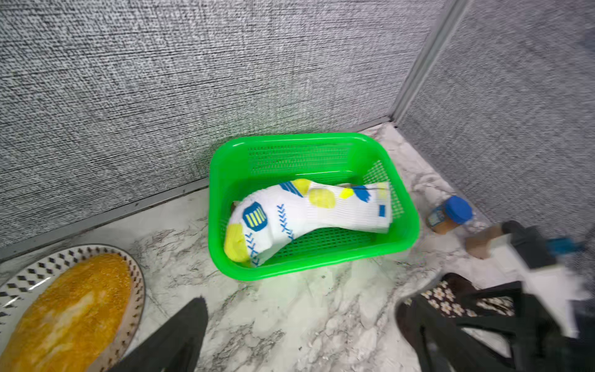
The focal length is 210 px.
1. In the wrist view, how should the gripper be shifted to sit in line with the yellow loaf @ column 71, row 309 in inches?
11.5 inches to the left / 6.1 inches down
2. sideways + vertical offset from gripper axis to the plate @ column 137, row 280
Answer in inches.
10.3 inches to the left / 7.0 inches down
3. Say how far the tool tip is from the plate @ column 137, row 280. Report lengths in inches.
approx. 14.1 inches
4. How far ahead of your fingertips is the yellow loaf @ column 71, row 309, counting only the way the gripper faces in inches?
approx. 4.2 inches
